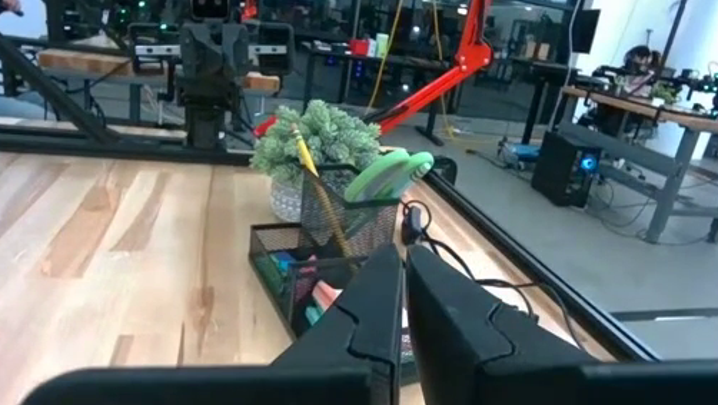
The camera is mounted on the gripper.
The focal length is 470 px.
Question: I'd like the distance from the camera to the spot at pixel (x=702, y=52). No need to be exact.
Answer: 3.8 metres.

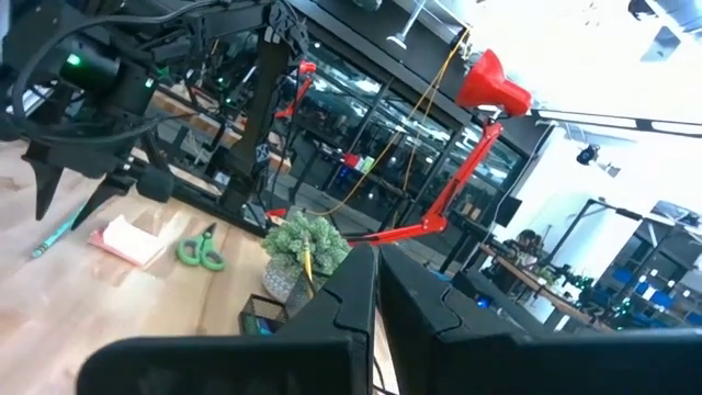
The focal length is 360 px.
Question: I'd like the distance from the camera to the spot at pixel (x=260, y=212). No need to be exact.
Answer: 0.8 metres.

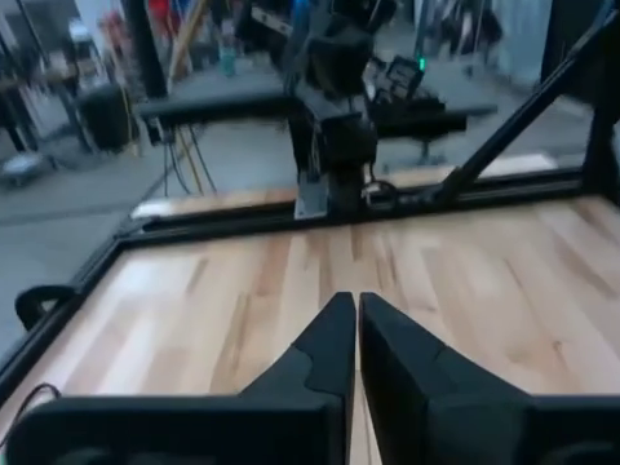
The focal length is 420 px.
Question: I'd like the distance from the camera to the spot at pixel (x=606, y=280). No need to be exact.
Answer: 0.5 metres.

